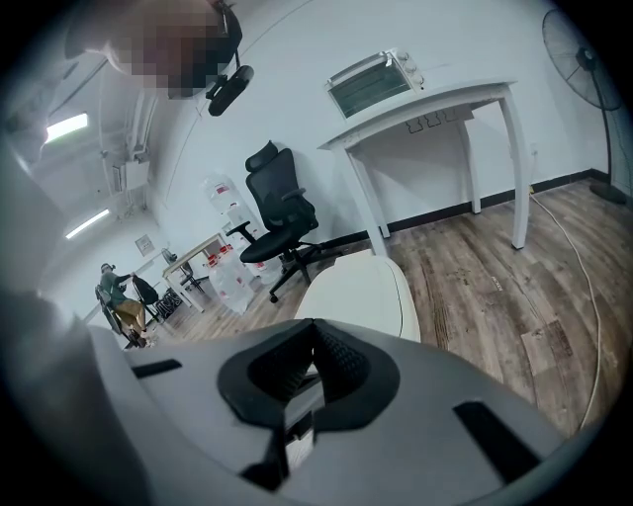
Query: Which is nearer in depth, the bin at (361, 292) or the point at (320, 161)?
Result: the bin at (361, 292)
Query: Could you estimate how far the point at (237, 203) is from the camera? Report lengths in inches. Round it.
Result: 61 inches
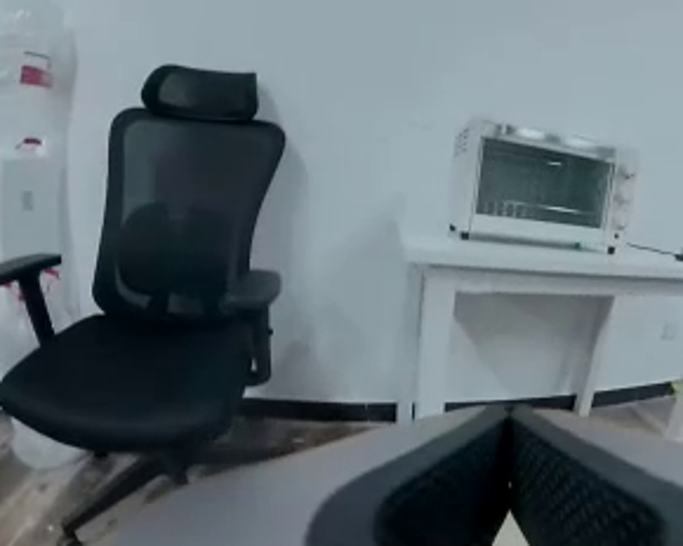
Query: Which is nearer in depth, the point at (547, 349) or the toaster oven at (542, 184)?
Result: the toaster oven at (542, 184)
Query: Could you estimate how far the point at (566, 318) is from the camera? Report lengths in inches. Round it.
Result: 46 inches
